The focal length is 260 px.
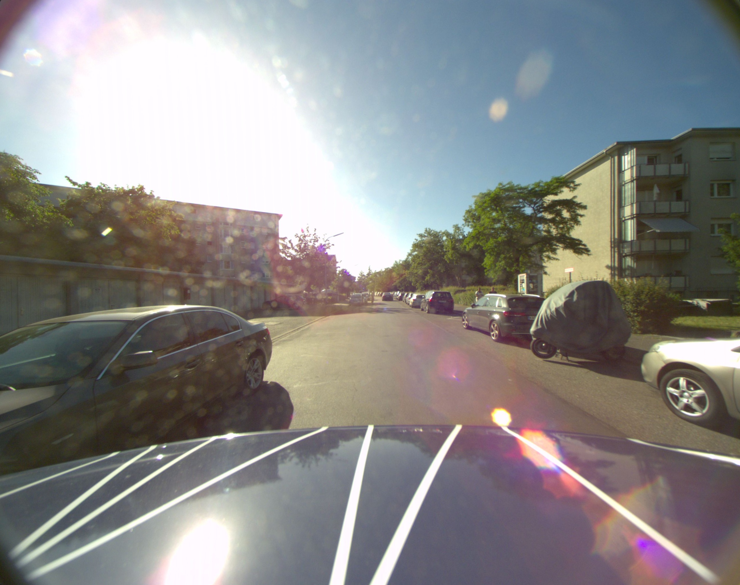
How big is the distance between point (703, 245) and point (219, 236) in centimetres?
5621

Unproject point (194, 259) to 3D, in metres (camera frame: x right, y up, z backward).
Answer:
(-25.83, 5.23, -37.90)

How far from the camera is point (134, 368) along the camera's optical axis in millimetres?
3638

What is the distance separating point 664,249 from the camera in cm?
1848

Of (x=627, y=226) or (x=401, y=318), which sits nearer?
(x=401, y=318)

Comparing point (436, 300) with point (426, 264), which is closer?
point (436, 300)

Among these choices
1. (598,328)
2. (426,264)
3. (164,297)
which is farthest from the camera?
(426,264)

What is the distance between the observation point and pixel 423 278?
63.9 m

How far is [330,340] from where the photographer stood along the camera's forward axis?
9.12 metres

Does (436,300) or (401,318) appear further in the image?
(436,300)

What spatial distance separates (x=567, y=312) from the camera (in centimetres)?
529

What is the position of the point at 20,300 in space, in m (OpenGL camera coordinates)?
(-11.65, -0.16, -8.63)

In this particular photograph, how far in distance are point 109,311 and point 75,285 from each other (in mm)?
1791

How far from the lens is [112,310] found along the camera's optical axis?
11597mm

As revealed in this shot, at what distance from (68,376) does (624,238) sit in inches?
1114

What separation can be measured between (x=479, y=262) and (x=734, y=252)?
4167 centimetres

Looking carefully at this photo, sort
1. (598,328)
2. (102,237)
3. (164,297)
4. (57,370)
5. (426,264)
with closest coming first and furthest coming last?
(57,370) < (598,328) < (164,297) < (102,237) < (426,264)

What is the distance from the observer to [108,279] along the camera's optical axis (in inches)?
446

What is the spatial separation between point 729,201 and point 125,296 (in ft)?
124

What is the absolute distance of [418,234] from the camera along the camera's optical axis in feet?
201

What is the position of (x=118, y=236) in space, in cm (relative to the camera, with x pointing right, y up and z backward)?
(-2010, 467, -2067)

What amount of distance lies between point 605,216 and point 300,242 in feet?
116

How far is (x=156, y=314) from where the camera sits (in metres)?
13.9
